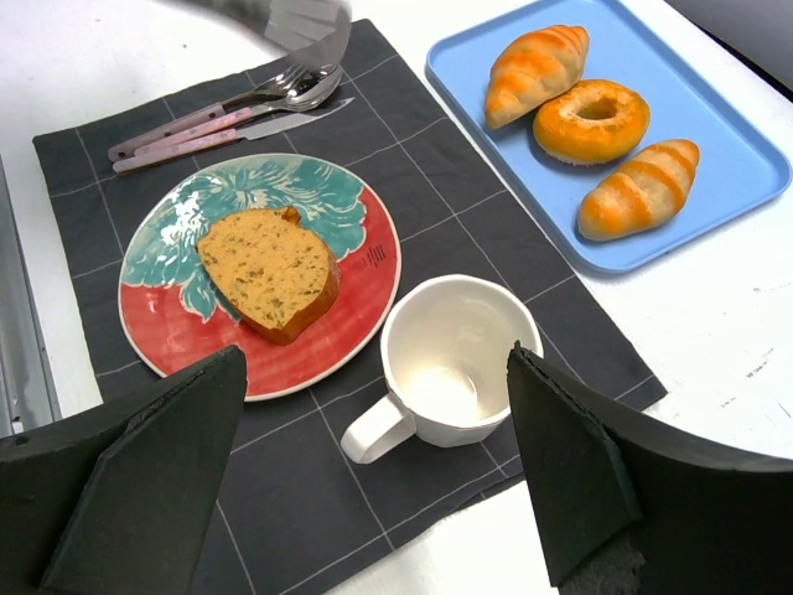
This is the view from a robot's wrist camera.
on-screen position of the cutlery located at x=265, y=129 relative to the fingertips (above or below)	Above.
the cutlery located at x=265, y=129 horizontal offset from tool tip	12.2 centimetres left.
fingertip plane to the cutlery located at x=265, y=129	34.2 centimetres.
